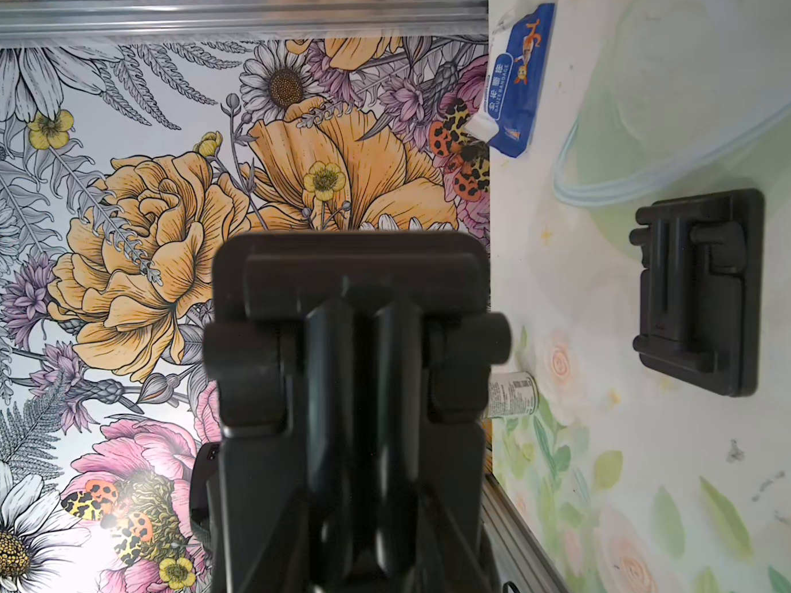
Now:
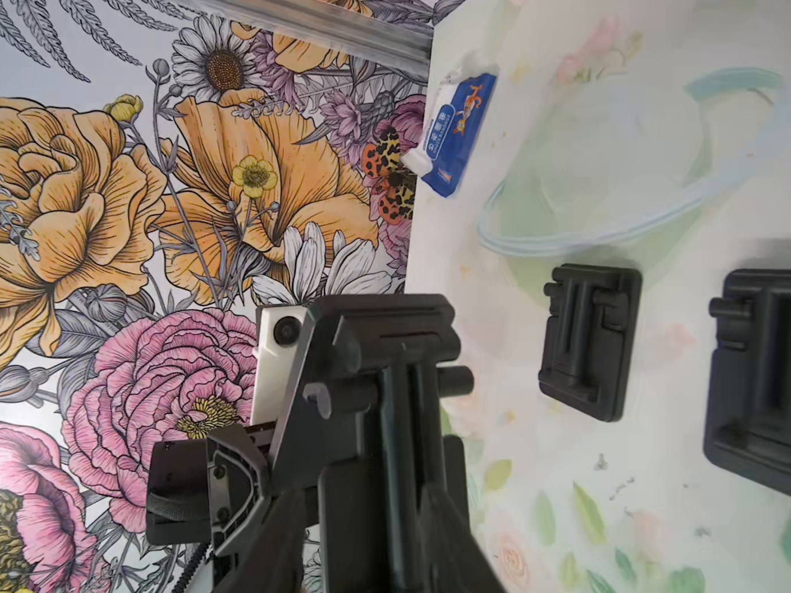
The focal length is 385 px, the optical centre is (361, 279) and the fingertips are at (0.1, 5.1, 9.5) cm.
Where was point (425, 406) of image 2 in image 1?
[390, 362]
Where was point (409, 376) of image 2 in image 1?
[359, 322]
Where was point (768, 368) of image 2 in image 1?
out of view
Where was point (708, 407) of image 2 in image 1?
out of view
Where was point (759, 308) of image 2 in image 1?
out of view
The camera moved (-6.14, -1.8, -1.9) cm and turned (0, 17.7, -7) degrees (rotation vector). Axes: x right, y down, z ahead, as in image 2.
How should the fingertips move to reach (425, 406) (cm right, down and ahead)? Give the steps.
Match in image 1: (390, 362)
Lens distortion: small
Without the rotation = (390, 362) rotated by (0, -17.7, 7) degrees = (259, 360)
Shift in x = 259 - 425 = -166 px
Pixels from centre = 259 - 361 = -102 px
Depth = (focal length × move right - pixels from centre × move ahead) / shift = (385 × (-6.14) - (-102) × (-1.9)) / (-166) = (-2363.9 - 193.8) / (-166) = -2557.7 / (-166) = 15.4 cm
Right of the camera ≈ 2.6 cm
Down from the camera ≈ 4.7 cm
Offset = (right, down, depth) - fingertips = (2.6, 4.7, 15.4) - (0.1, 5.1, 9.5) = (2.5, -0.4, 5.9) cm
Would the fingertips close on that exact spot? no
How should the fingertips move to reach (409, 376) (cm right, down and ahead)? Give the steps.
Match in image 1: (359, 322)
Lens distortion: small
Without the rotation = (359, 322) rotated by (0, -17.7, 7) degrees = (231, 316)
Shift in x = 231 - 409 = -178 px
Pixels from centre = 231 - 361 = -130 px
Depth = (focal length × move right - pixels from centre × move ahead) / shift = (385 × (-6.14) - (-130) × (-1.9)) / (-178) = (-2363.9 - 247) / (-178) = -2610.9 / (-178) = 14.7 cm
Right of the camera ≈ 1.8 cm
Down from the camera ≈ 3.5 cm
Offset = (right, down, depth) - fingertips = (1.8, 3.5, 14.7) - (0.1, 5.1, 9.5) = (1.7, -1.6, 5.2) cm
Would the fingertips close on that exact spot? no
